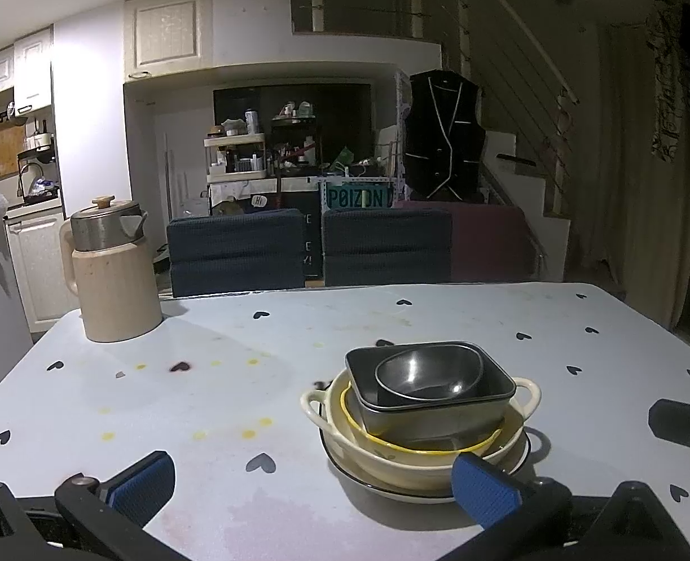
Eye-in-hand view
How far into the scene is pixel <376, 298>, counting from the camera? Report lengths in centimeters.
That's 78.8 cm.
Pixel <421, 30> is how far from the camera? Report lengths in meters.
Looks like 2.001 m.
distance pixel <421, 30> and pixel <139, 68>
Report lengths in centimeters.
147.8 cm or so.
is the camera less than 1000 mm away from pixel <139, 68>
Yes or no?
no
